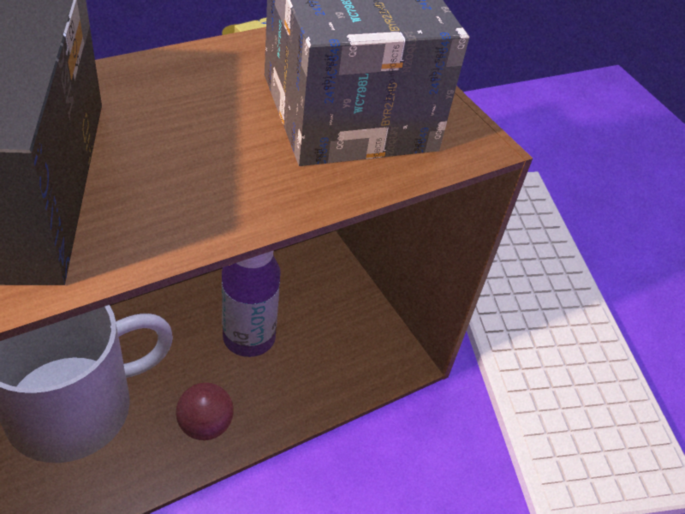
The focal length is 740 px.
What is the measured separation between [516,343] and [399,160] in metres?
0.252

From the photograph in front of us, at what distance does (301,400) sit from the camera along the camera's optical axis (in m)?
0.559

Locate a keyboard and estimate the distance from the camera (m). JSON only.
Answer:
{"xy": [568, 378], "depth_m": 0.586}

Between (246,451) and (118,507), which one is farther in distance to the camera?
(246,451)

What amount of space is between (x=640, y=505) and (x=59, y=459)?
0.403 metres

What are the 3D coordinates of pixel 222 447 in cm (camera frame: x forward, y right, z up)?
(52.6, -8.5, -13.5)

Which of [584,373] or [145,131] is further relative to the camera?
[584,373]

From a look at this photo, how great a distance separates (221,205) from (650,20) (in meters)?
2.597

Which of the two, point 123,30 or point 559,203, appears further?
point 123,30

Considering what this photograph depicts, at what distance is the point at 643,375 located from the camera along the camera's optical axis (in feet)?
1.974

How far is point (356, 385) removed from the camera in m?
0.574

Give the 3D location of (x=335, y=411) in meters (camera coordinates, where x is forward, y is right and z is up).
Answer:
(0.556, -0.005, -0.116)

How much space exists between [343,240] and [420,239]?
0.435ft

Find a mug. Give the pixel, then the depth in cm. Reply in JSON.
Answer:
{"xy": [80, 401], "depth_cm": 46.4}

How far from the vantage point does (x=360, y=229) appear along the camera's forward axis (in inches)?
25.09

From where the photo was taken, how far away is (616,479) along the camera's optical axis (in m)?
0.534

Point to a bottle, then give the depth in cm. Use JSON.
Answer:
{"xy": [250, 304], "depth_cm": 53.2}

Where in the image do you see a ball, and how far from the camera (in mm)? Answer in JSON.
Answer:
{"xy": [205, 411], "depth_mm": 502}

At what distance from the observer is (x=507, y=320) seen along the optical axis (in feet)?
2.030

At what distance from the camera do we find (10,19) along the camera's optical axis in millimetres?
329

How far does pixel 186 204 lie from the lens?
1.221ft
